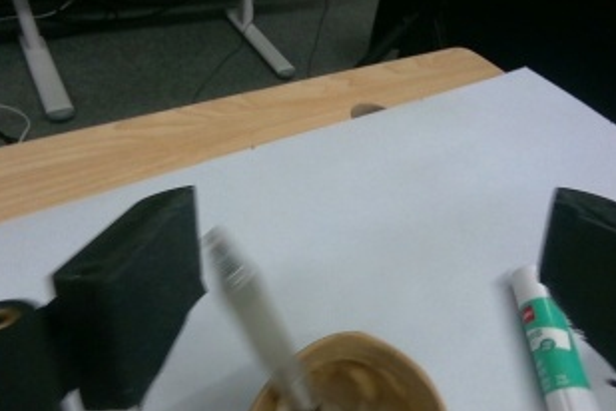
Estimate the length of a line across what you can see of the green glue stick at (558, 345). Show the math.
Real size ≈ 2.5 cm
Edge pixels: (532, 355), (574, 340)
Size in the image = √((574 − 532)² + (355 − 340)²) = 45 px
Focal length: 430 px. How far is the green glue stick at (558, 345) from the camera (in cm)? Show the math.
Distance from the camera = focal length × real size / size in the image = 430 × 2.5 / 45 = 23.9 cm
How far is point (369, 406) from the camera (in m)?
0.187
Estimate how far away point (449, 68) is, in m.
0.562
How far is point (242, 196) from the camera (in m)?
0.317
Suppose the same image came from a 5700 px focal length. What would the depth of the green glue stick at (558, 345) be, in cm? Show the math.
Distance from the camera = focal length × real size / size in the image = 5700 × 2.5 / 45 = 316.7 cm
